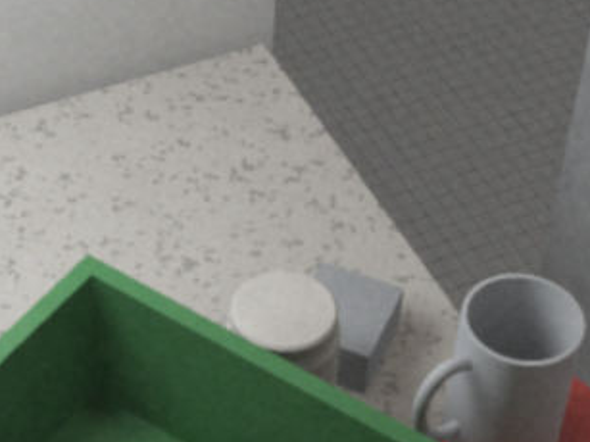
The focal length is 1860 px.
**What depth would a depth sensor at the camera report for the mug at (504, 392)? I need it in m. A rough figure will do. Leave out the unit.**
1.2

**Distance of point (537, 300) from the lens? I need it in m. A rough figure will do. Leave out the unit.**
1.2

**If I'm looking through this camera, how far away is point (408, 122)? I need it in m. A rough figure will do. Leave out the unit.**
2.7

**Which one's further back, point (270, 294) or point (477, 108)?**
point (477, 108)

**Tell me how far it is between point (519, 321) and point (314, 260). I need it in m. A rough figure will do. Leave out the unit.**
0.2

